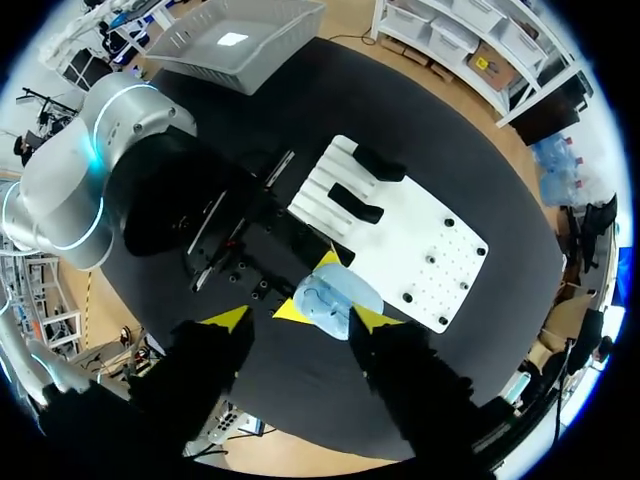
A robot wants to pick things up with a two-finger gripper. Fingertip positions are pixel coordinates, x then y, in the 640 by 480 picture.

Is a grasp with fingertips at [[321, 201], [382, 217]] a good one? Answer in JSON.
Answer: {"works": false, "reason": "blocked"}

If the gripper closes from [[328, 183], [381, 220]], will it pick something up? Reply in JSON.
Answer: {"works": true}

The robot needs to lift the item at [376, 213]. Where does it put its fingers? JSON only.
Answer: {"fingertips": [[326, 182], [376, 231]]}

